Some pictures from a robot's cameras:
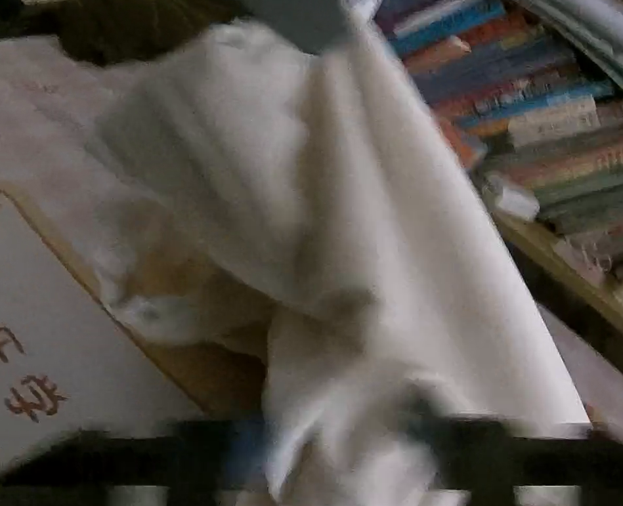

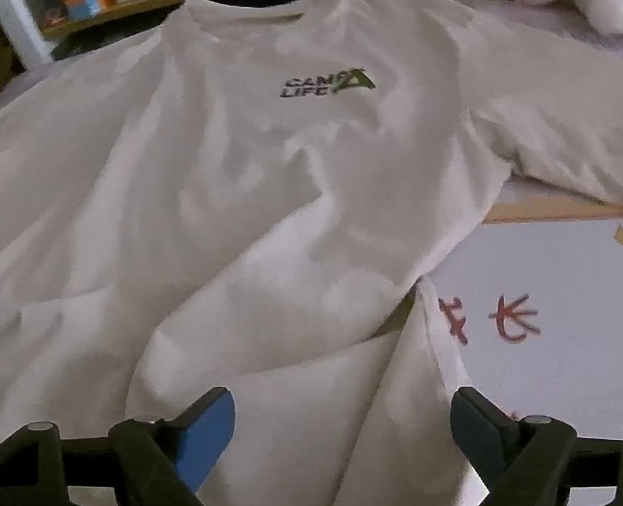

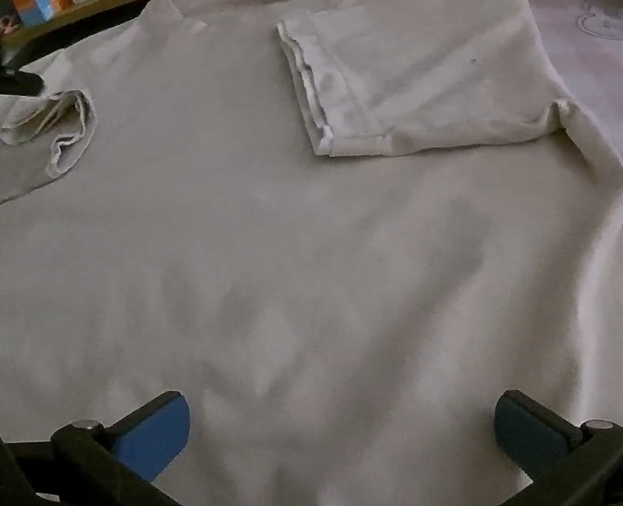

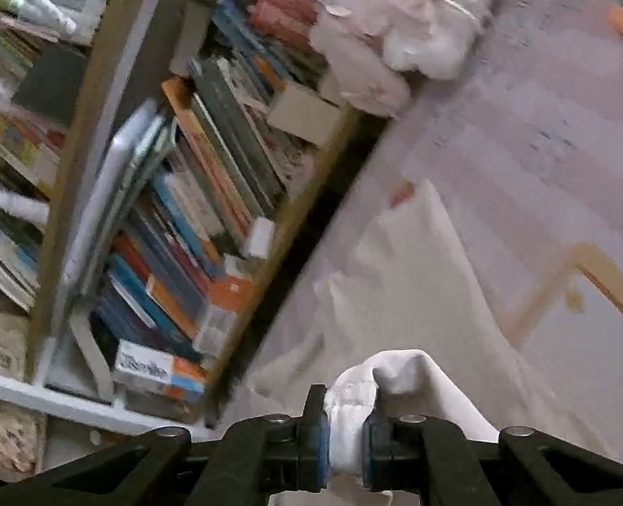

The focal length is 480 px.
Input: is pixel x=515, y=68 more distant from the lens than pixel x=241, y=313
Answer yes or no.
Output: No.
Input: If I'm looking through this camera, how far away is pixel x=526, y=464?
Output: 70 mm.
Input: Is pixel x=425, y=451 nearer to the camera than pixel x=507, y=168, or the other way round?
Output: Pixel x=425, y=451.
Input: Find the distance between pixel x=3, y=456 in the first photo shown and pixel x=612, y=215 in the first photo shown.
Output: 548 mm.
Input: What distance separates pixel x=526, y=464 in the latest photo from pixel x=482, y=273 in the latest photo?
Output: 261 mm.
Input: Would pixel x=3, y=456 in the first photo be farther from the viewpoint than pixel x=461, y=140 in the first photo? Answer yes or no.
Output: No.
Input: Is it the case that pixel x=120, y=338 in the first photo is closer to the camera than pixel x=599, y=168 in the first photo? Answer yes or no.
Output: Yes.
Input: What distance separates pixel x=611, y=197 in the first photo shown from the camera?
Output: 450 mm.
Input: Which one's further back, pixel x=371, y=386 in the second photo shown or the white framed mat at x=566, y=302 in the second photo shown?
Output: The white framed mat at x=566, y=302 in the second photo shown.
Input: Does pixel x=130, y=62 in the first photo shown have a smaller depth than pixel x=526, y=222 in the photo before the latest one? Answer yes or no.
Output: No.
